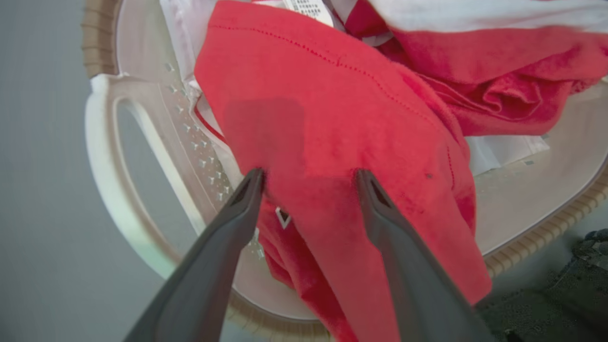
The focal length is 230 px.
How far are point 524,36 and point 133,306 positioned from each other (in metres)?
0.462

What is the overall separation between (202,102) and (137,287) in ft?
0.945

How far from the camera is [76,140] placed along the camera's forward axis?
9.84 inches

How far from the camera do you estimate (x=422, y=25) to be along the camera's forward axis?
0.413ft

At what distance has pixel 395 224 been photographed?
0.254 ft

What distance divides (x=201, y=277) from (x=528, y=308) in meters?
0.402

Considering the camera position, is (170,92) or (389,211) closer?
(389,211)

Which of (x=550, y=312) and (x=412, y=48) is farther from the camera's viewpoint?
(x=550, y=312)

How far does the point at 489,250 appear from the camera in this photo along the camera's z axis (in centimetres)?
14.5

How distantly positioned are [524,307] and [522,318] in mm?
16

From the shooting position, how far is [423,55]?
0.446ft

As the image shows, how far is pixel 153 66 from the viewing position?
0.118 metres

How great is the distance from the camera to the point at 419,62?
13.9cm

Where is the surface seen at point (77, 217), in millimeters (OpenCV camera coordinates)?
(-272, 65, 264)

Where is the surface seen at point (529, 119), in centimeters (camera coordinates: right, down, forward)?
(13.8, -2.7, 13.8)

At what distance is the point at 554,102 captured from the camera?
131 mm

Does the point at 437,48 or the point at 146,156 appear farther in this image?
the point at 146,156
